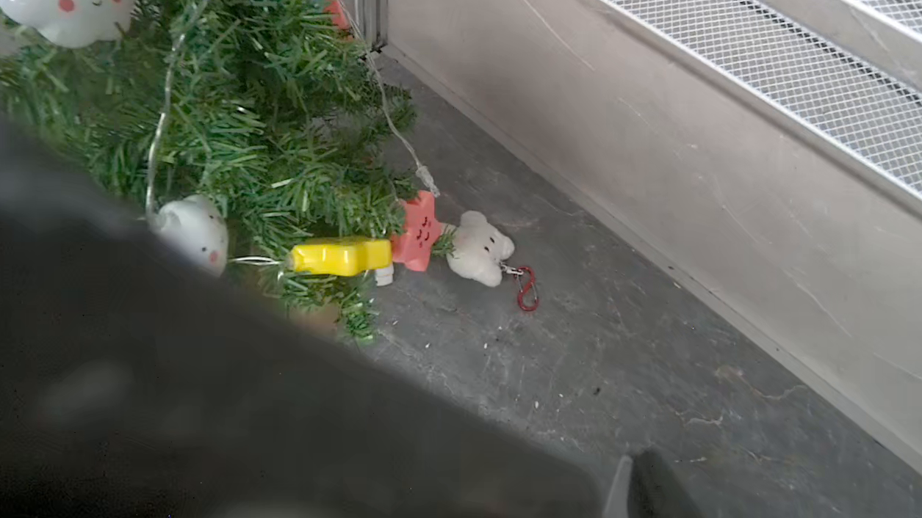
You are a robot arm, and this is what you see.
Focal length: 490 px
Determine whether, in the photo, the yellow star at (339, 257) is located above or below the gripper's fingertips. above
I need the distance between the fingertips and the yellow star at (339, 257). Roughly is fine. around 9 inches
